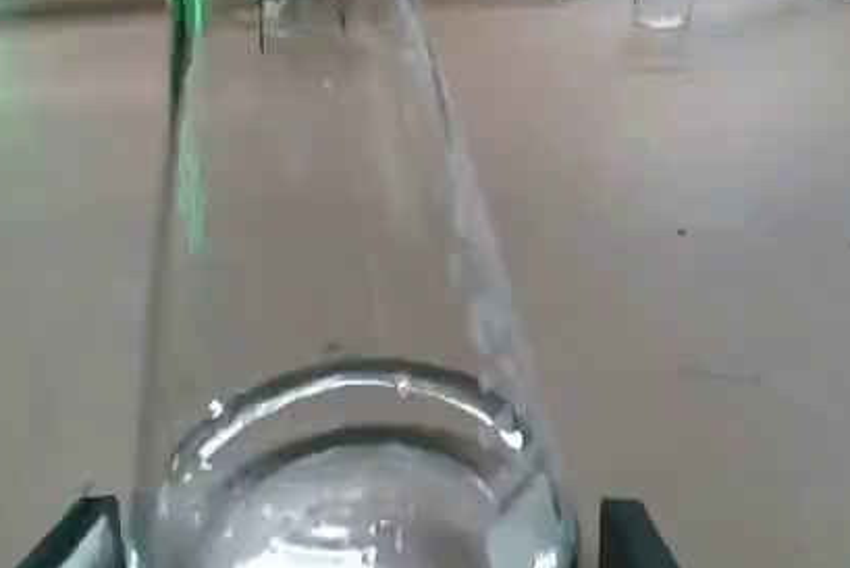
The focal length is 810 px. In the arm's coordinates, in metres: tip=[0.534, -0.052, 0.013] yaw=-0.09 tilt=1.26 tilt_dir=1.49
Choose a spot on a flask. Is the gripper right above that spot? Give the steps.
Flask: at (339, 344)
Spot straight below the gripper: (370, 506)
Offset right in the picture ≈ -0.010 m
Offset up in the picture ≈ 0.050 m
Picture right, in the arm's axes = (cos(yaw), sin(yaw)) = (cos(-0.09), sin(-0.09)) = (0.996, -0.090)
Picture up, in the arm's axes = (-sin(yaw), cos(yaw)) = (0.090, 0.996)
Move = offset right × picture right + offset up × picture up = -0.010 × (0.996, -0.090) + 0.050 × (0.090, 0.996) = (-0.005, 0.051) m
New position = tip + move = (0.534, -0.052) + (-0.005, 0.051) = (0.529, -0.001) m
Distance to move = √((-0.005)² + 0.051²) = 0.051 m
Lined up (within 0.02 m)? 0.051 ≥ 0.02, so no
